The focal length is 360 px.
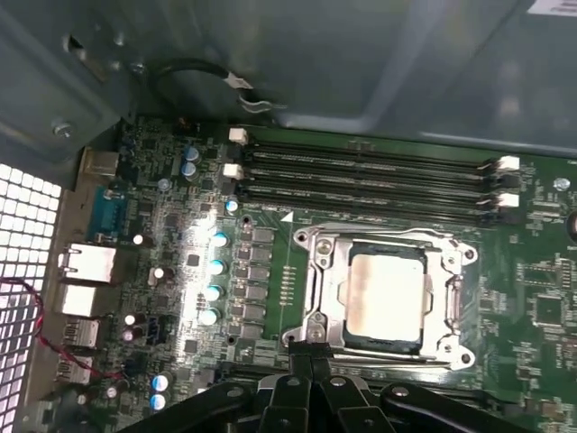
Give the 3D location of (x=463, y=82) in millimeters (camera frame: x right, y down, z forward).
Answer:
(76, -60, 152)

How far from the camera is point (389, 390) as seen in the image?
0.368ft

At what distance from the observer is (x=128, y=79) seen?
0.165 metres

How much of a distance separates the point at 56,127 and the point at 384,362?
19.0cm

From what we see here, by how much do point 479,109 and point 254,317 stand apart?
15.5 cm

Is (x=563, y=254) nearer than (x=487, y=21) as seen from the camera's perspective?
No

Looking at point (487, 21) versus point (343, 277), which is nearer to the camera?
point (487, 21)

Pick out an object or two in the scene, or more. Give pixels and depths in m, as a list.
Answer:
- cpu [387, 292]: 0.192 m

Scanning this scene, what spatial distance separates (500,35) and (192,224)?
168mm

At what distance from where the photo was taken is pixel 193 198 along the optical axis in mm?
210

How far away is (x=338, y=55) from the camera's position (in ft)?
0.484

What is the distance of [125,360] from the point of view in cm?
19.2

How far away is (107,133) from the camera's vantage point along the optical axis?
0.202m

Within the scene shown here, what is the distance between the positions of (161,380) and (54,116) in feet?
0.446

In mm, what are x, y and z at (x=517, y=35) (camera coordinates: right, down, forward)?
(80, -64, 122)

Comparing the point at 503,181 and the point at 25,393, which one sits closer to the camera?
the point at 25,393

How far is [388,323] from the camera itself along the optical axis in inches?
7.48

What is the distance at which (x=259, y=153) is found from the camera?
0.210 metres
